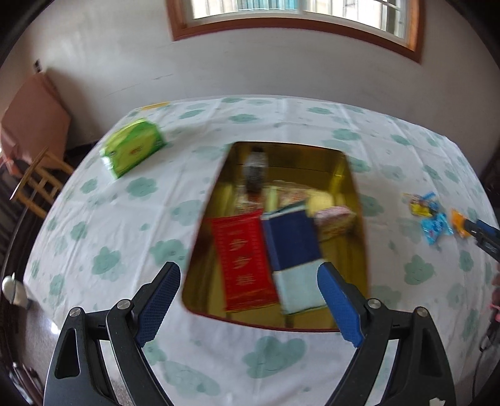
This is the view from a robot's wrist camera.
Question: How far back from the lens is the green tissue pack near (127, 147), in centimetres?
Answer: I'd estimate 31.4 cm.

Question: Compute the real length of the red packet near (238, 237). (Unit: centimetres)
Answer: around 10.2 cm

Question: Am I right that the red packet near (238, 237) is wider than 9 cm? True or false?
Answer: false

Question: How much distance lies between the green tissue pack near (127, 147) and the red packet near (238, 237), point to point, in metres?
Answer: I get 0.300 m.

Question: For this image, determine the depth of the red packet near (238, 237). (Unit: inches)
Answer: I'd estimate 8.1 in.

